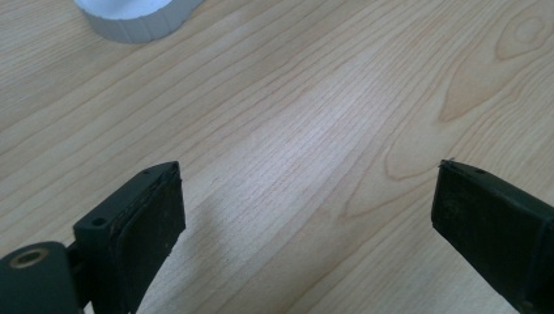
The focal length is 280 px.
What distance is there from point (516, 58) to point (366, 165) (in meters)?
0.111

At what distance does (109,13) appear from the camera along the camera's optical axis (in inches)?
5.40

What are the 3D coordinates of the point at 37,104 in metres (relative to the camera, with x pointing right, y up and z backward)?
(-0.114, 0.025, -0.133)

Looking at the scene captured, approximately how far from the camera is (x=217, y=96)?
0.455 feet

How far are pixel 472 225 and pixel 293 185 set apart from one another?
6.7cm

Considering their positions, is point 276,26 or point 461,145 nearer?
point 461,145

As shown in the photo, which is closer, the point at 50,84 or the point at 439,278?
the point at 439,278

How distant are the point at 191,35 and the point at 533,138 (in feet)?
0.592

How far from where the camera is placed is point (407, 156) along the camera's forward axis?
0.430 feet

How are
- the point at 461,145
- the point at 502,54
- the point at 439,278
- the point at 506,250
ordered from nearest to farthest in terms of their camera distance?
1. the point at 506,250
2. the point at 439,278
3. the point at 461,145
4. the point at 502,54

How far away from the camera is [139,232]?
6.7cm

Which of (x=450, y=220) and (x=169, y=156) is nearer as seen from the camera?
(x=450, y=220)

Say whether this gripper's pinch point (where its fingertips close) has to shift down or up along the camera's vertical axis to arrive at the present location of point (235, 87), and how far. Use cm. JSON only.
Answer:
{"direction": "up", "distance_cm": 4.2}

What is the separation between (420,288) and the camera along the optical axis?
0.111m

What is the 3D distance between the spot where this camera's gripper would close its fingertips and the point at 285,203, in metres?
0.016

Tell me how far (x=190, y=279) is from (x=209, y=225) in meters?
0.021

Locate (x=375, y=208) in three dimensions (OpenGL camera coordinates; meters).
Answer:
(0.042, -0.022, -0.122)

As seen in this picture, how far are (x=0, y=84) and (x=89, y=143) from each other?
57mm

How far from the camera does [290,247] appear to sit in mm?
115

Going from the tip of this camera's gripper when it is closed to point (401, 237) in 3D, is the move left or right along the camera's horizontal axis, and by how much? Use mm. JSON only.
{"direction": "right", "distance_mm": 42}

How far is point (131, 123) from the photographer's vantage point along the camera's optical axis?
131 millimetres

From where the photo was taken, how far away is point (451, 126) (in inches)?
5.43

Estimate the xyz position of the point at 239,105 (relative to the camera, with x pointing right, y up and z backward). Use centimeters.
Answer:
(-1.8, 2.5, -13.7)

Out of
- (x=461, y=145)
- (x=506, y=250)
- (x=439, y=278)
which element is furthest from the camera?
(x=461, y=145)

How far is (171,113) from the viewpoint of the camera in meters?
0.134

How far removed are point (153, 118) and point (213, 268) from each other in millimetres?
74

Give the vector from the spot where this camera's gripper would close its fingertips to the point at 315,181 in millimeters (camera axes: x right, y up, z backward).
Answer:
(7, -3, -12)
